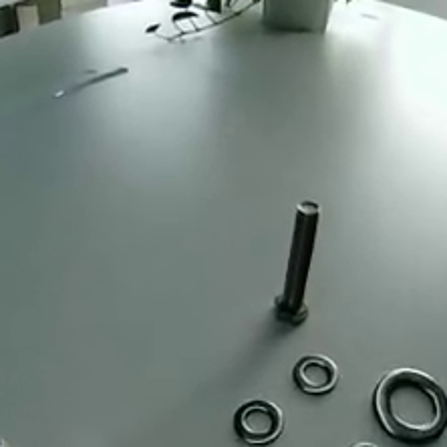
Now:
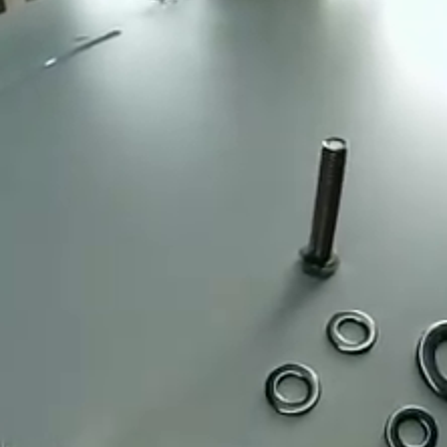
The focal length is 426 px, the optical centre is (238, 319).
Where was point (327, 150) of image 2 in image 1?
[301, 212]
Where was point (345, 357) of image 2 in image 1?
[308, 397]
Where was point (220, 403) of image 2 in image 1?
[193, 430]
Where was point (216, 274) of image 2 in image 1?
[198, 315]
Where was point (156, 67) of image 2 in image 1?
[159, 109]
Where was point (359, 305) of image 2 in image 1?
[325, 351]
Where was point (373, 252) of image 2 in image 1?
[342, 304]
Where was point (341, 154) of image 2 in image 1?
[314, 217]
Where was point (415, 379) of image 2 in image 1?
[370, 420]
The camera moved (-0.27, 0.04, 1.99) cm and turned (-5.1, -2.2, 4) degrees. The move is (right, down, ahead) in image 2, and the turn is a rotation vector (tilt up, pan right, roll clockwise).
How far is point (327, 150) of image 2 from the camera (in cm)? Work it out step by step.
Match in image 1: (301, 212)
Lens distortion: too large to triangulate
Estimated depth ≈ 13.0 cm
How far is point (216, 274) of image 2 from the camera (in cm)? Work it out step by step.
Match in image 1: (198, 315)
Lens distortion: small
Corrected for the turn = (198, 315) rotated by (5.1, 2.2, -4) degrees = (213, 279)
Parallax in y = 279 − 274 = 5 px, too small to triangulate
Estimated depth ≈ 17.9 cm
